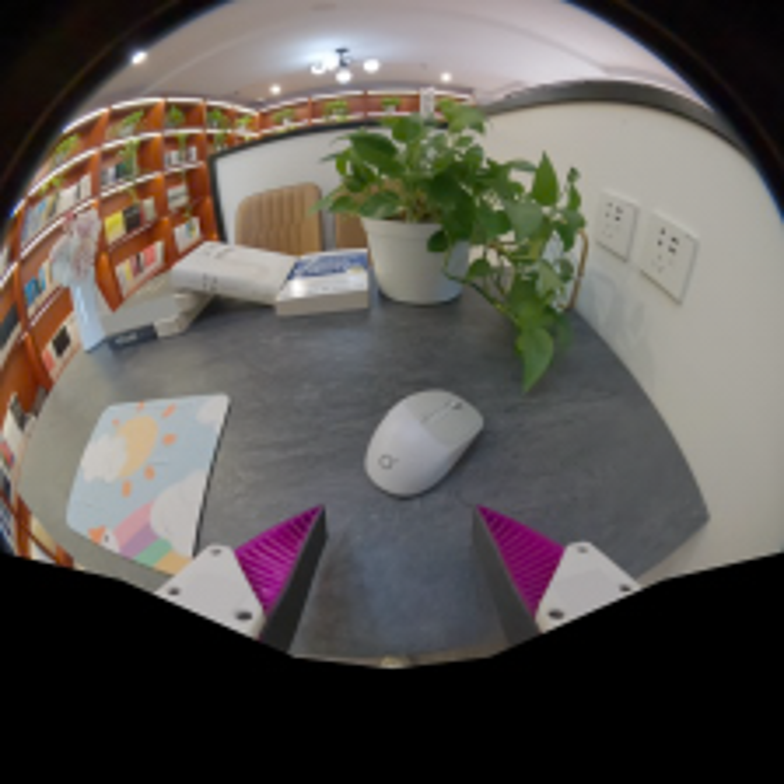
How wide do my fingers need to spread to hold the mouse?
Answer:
6.0 cm.
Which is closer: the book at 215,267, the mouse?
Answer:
The mouse.
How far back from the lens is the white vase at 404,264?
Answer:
38.9 cm.
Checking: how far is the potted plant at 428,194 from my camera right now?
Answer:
26.6 cm.
